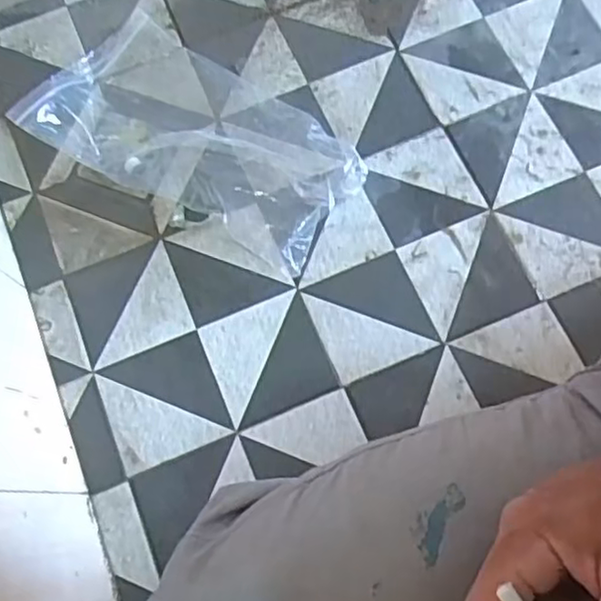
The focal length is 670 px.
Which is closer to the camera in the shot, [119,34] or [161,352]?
[161,352]

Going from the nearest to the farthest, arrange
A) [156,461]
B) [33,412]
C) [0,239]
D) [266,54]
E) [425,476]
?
[425,476]
[33,412]
[156,461]
[0,239]
[266,54]

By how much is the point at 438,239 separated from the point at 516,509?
0.53 meters

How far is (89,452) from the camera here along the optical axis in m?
0.73

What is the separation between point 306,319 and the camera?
0.77 m

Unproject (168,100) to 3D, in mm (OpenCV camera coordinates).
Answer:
(-176, -267, 878)

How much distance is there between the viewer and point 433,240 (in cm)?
79.2

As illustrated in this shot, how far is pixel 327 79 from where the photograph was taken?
2.845 ft

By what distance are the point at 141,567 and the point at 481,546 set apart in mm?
440

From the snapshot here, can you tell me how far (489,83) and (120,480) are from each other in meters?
0.66

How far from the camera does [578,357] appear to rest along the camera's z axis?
0.74 meters

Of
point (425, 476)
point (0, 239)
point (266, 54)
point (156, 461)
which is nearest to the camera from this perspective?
point (425, 476)

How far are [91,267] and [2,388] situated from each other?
23.1 cm

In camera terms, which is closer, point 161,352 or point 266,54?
point 161,352

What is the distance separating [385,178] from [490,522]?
530 mm

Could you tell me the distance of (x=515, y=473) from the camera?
37.6 centimetres

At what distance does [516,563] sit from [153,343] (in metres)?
0.54

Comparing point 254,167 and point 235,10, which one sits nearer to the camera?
point 254,167

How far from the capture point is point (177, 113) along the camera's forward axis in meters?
0.87

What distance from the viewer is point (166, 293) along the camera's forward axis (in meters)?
0.78

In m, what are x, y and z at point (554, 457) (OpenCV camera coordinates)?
(0.145, 0.089, 0.384)

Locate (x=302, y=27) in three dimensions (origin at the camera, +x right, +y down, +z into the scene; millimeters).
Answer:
(3, -371, 896)

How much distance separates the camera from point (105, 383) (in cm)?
75.1
